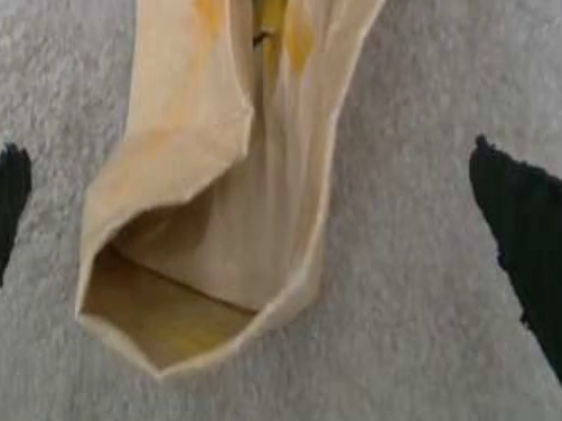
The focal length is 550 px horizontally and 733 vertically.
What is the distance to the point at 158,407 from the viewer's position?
18.3 cm

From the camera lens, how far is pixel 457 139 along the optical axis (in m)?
0.190

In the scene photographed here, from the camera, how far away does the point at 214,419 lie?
0.592ft

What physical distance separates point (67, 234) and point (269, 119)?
8.4 cm

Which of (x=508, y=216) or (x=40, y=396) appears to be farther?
(x=40, y=396)

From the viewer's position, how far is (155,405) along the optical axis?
0.601 ft

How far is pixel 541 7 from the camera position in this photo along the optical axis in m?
0.196

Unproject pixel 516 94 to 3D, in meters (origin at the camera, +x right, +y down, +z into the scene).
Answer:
(0.078, -0.030, 0.191)

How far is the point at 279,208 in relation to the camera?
0.184m

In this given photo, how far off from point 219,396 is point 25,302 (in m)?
0.079

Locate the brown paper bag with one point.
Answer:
[231,101]

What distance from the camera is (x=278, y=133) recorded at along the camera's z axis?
0.187 metres

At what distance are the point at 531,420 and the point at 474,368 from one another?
1.8 cm

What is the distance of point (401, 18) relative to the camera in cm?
20.1

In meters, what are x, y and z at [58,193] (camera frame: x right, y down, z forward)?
(-0.087, -0.005, 0.204)

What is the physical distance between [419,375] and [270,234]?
0.056 metres

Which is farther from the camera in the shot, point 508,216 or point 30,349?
point 30,349
